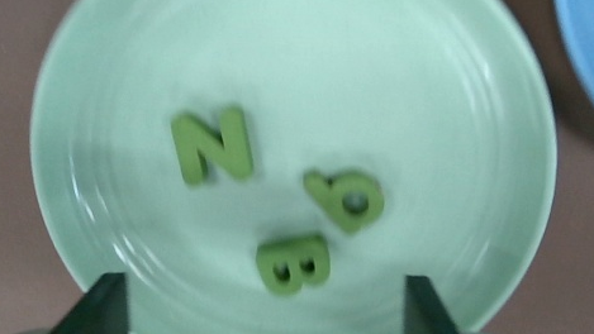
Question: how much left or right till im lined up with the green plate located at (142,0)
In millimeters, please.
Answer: Left: 48 millimeters

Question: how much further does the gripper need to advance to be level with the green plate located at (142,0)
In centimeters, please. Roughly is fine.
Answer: 3 centimeters

